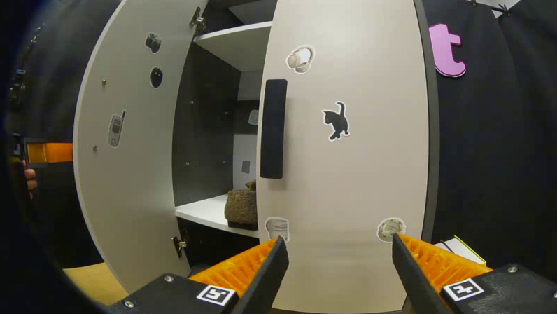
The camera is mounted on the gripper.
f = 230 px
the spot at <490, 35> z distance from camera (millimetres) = 447
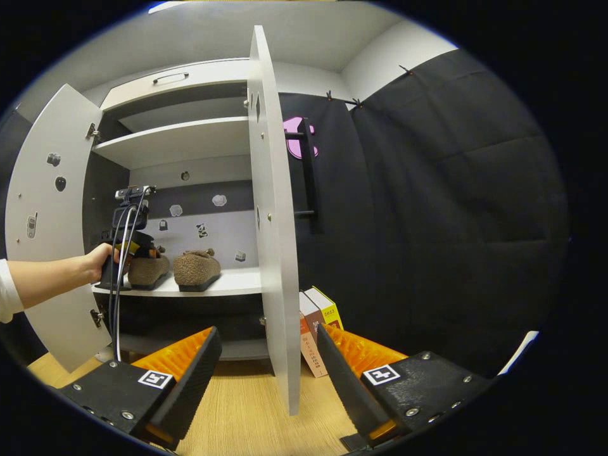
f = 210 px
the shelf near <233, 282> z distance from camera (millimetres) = 459
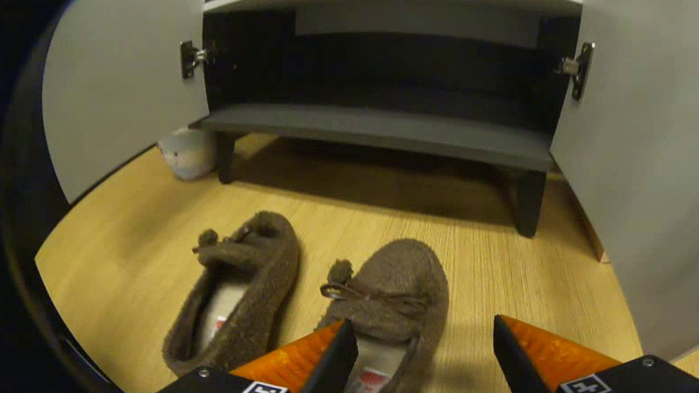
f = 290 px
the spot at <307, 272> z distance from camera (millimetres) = 335
